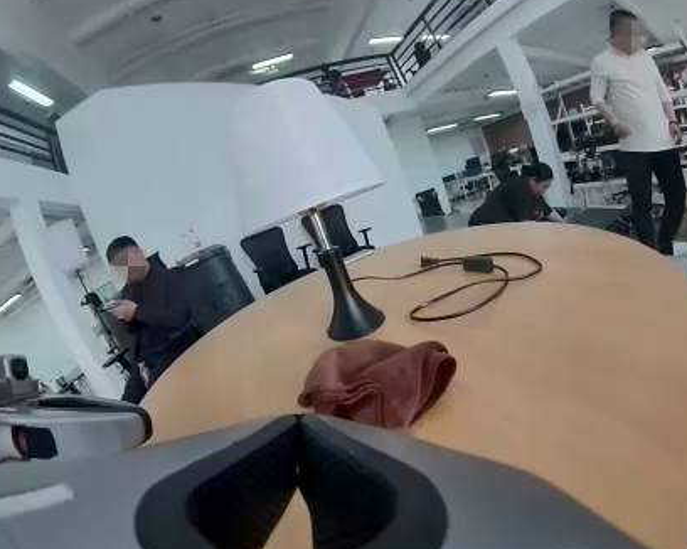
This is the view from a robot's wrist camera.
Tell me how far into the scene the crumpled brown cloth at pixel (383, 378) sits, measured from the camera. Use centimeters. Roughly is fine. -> The distance between the lens and the crumpled brown cloth at pixel (383, 378) is 21 centimeters.
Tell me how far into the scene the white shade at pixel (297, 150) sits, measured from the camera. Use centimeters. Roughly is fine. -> The distance between the lens and the white shade at pixel (297, 150) is 25 centimeters.
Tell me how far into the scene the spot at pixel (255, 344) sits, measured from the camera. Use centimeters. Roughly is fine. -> The distance between the lens and the spot at pixel (255, 344) is 47 centimeters.
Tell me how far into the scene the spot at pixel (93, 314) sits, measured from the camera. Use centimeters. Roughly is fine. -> The distance between the lens and the spot at pixel (93, 314) is 170 centimeters.
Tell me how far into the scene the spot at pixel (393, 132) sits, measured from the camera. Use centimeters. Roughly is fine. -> The distance between the lens and the spot at pixel (393, 132) is 460 centimeters.
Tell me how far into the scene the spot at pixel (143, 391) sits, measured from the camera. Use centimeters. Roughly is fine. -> The distance between the lens and the spot at pixel (143, 391) is 97 centimeters.
